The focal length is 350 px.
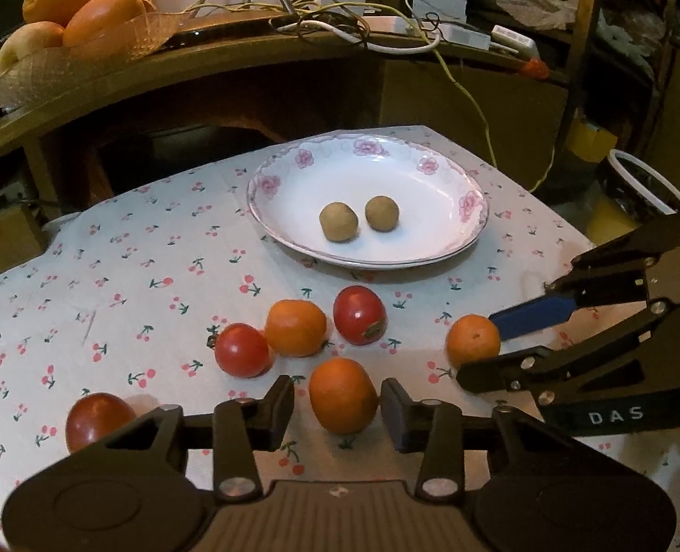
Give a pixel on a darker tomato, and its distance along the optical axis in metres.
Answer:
[97, 418], 0.116 metres

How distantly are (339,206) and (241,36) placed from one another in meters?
0.307

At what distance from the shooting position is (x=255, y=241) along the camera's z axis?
25.8 cm

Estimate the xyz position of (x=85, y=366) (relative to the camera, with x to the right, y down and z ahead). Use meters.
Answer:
(-0.164, 0.055, 0.171)

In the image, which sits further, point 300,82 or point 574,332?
point 300,82

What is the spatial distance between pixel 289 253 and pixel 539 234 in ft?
0.726

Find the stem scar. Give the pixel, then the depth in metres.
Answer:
[374, 328], 0.187 metres

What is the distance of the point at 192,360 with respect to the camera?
0.602ft

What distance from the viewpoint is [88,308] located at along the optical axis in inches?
8.01

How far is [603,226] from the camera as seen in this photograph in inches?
22.55

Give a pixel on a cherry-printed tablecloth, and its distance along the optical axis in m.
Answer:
[118,261], 0.240 m

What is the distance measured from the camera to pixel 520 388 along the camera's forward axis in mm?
134

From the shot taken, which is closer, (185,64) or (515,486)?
(515,486)

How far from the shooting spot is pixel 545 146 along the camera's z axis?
1.889ft

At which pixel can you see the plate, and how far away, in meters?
[467,201], 0.264 meters

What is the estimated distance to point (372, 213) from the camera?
9.81 inches

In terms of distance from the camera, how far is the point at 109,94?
22.6 centimetres

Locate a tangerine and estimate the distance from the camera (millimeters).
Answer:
(343, 395), 135 millimeters

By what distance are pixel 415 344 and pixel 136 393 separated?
0.168 m

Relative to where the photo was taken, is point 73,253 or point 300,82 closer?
point 73,253

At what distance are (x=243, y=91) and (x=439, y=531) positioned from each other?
0.473m

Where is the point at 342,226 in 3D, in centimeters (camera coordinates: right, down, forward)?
(0.2, -3.4, 23.8)
